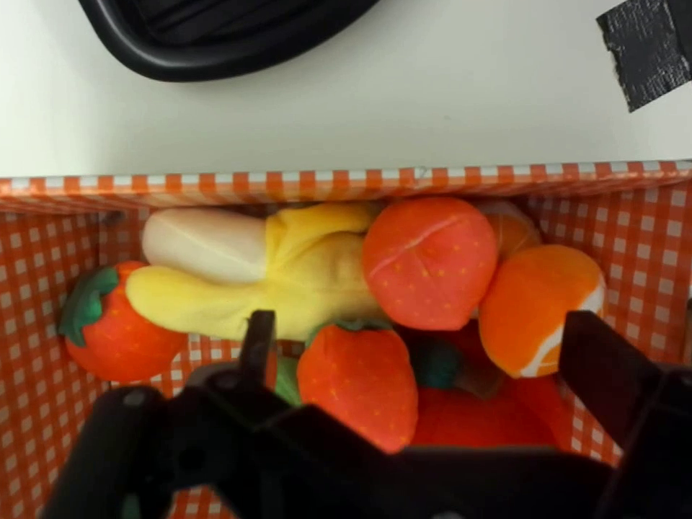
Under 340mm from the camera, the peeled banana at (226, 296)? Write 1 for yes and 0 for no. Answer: 1
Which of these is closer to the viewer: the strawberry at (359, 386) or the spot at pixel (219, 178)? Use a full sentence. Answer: In this photo, of the strawberry at (359, 386) and the spot at pixel (219, 178), the one closer to the camera is the spot at pixel (219, 178).
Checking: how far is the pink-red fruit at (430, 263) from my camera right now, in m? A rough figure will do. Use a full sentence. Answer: The distance between the lens and the pink-red fruit at (430, 263) is 0.19m.
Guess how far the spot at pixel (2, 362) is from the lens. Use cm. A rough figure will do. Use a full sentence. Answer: From the viewpoint of this photo, the spot at pixel (2, 362) is 19cm away.
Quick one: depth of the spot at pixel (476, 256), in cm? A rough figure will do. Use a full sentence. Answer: The camera is separated from the spot at pixel (476, 256) by 19cm.
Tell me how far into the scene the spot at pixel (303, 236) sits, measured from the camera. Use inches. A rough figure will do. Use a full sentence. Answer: In camera coordinates, the spot at pixel (303, 236) has a depth of 8in.
